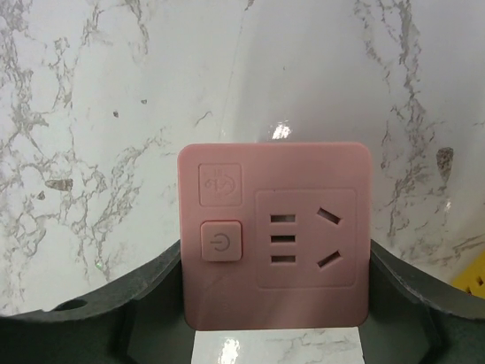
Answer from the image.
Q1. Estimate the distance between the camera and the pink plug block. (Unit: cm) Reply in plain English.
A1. The camera is 10.5 cm from the pink plug block.

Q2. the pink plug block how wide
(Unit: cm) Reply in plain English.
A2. Probably around 5.8 cm.

